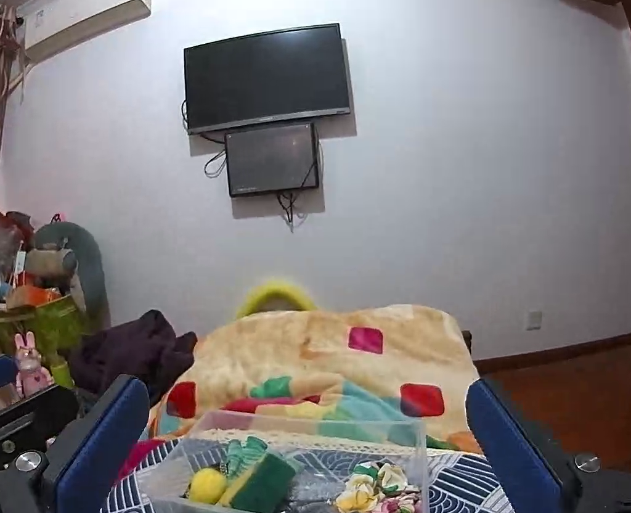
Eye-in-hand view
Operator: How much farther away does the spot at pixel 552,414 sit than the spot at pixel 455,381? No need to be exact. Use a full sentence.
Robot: Along the optical axis, the spot at pixel 552,414 lies beyond the spot at pixel 455,381 by 0.6 meters.
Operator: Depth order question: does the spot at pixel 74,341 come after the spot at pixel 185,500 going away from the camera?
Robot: yes
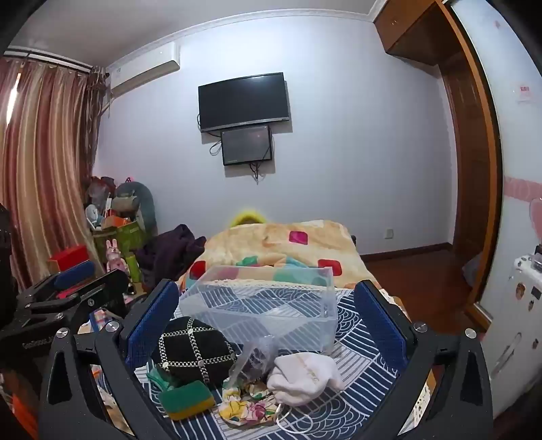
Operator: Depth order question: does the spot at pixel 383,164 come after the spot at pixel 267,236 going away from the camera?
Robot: yes
